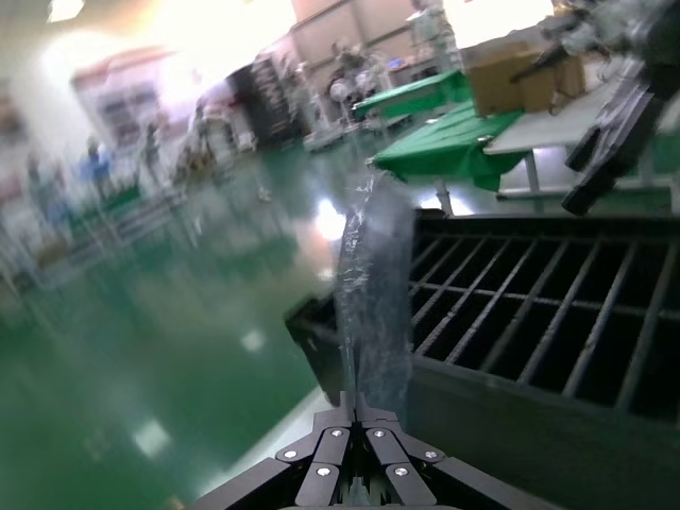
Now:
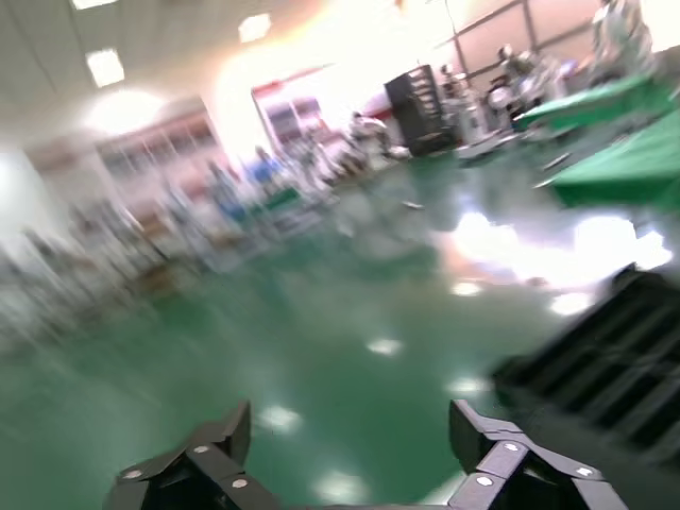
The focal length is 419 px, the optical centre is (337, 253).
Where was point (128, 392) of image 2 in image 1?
out of view
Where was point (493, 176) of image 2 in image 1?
[340, 164]
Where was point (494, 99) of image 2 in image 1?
[335, 91]
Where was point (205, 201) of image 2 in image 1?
[21, 207]
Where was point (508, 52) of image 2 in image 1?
[340, 47]
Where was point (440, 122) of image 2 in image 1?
[286, 115]
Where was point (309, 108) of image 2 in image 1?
[145, 100]
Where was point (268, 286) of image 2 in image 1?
[114, 295]
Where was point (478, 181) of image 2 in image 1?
[327, 169]
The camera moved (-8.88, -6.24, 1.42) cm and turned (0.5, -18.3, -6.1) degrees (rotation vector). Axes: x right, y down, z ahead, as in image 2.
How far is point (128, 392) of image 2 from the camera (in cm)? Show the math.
Same point in image 1: out of view, so can't triangulate
Depth ≈ 333.8 cm
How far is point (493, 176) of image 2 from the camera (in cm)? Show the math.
Same point in image 1: (340, 164)
Lens distortion: small
Corrected for the turn = (340, 164) rotated by (-0.5, 18.3, 6.1) degrees = (489, 171)
Shift in y = 171 − 176 = -5 px, too small to triangulate
Depth ≈ 506.9 cm
